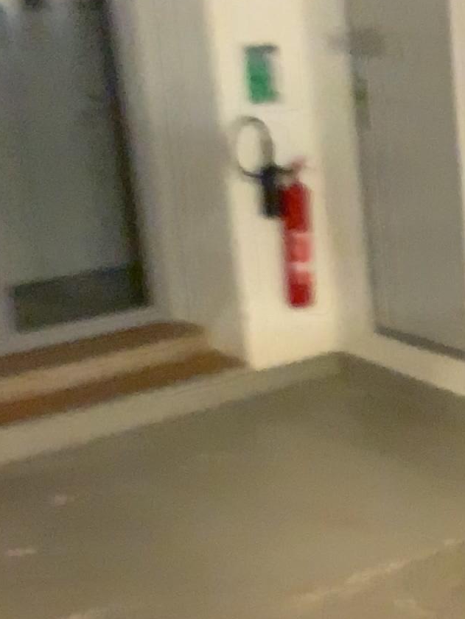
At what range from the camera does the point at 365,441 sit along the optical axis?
16.1 feet

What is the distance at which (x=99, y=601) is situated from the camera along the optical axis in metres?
3.70

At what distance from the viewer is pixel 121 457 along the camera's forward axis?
5.03 m

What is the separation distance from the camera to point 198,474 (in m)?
4.76

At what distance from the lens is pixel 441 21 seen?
4.77 meters

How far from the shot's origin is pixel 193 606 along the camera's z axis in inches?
141

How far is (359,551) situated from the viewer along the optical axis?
386 cm
